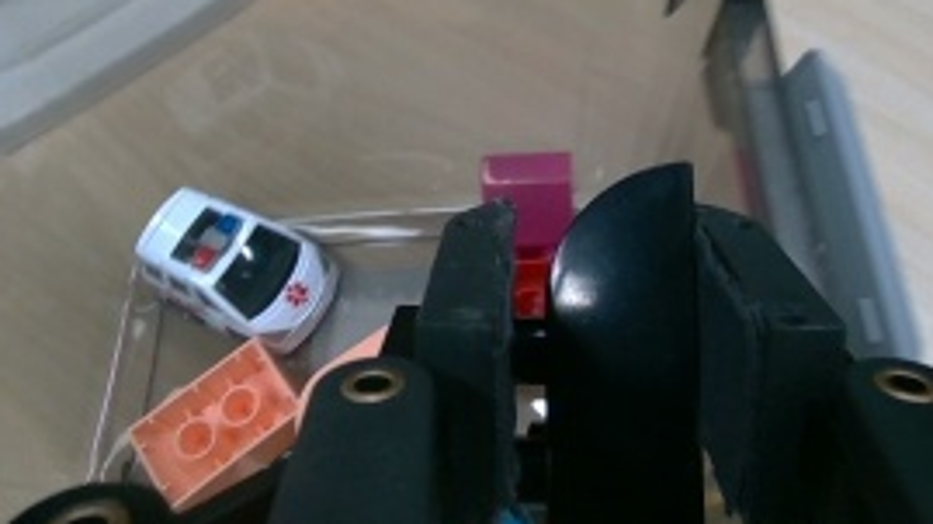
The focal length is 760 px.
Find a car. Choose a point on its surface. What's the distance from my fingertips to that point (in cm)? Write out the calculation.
Where the fingertips would meet: pixel (592, 258), depth ≈ 11.2 cm
Car: pixel (230, 265), depth ≈ 25.0 cm
Forward = object depth - fingertip depth = 25.0 - 11.2 = 13.8 cm
Right of the fingertips ≈ -10.9 cm
Down from the fingertips ≈ 1.0 cm
Distance = sqrt(forward^2 + right^2 + down^2) = sqrt(13.8^2 + (-10.9)^2 + 1.0^2) = 17.6 cm
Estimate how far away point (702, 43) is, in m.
0.19
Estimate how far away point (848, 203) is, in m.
0.17
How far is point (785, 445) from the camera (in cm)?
7.5
